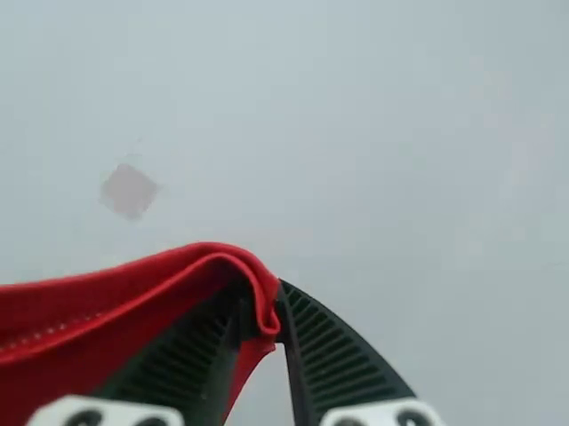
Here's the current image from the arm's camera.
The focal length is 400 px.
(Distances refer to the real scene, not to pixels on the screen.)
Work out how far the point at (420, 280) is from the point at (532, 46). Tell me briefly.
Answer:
About 267 millimeters apart.
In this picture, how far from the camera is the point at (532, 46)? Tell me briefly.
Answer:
Looks like 413 millimeters.
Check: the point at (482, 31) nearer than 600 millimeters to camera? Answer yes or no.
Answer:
yes
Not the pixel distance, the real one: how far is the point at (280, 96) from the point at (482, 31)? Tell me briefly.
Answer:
Best guess: 218 millimeters.
